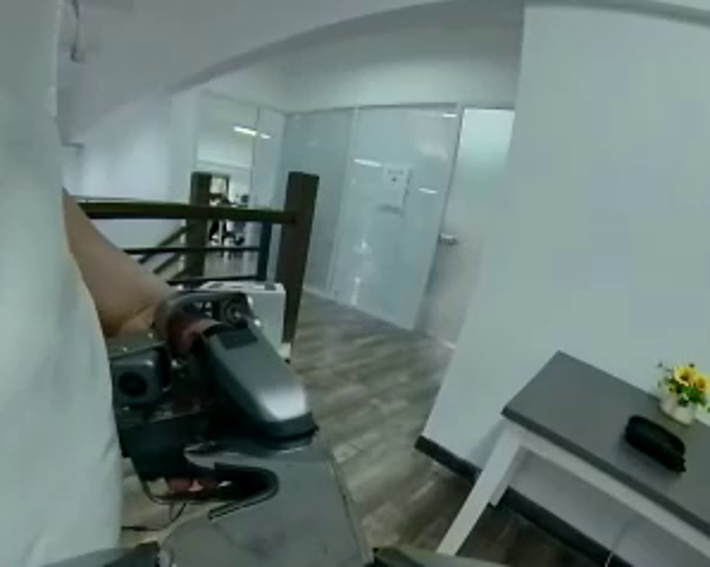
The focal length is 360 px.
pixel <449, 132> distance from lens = 3.50 m.
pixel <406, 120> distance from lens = 3.74 m.
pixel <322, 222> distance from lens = 4.42 m.
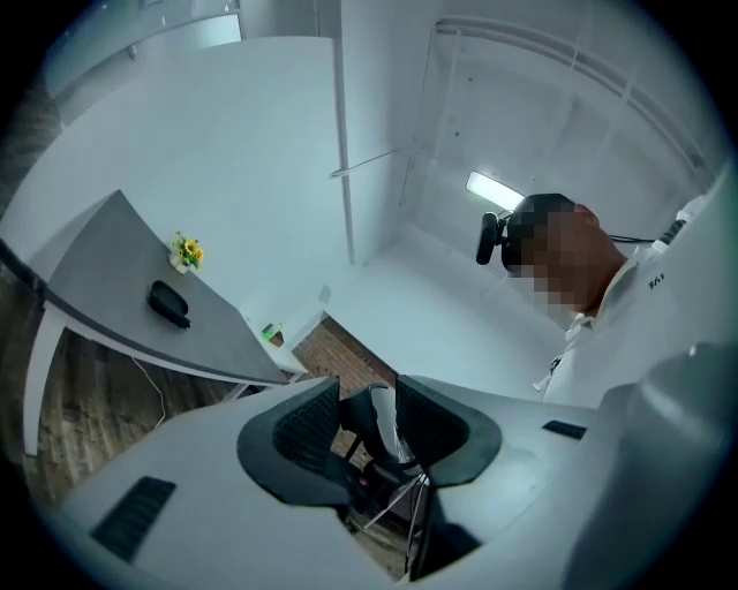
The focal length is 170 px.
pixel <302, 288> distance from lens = 1.85 m.
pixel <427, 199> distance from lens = 2.01 m.
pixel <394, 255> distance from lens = 2.65 m.
